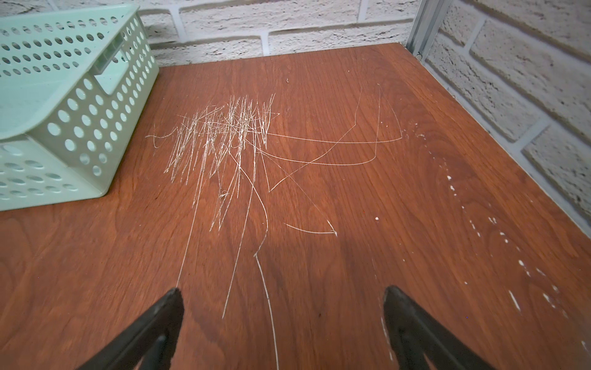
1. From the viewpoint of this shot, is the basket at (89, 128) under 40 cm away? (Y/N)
Y
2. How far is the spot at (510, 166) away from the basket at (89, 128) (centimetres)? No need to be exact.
40 cm
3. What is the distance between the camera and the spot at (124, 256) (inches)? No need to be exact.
7 in
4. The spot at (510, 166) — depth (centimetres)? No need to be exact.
20 cm
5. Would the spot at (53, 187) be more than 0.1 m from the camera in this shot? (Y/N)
Y
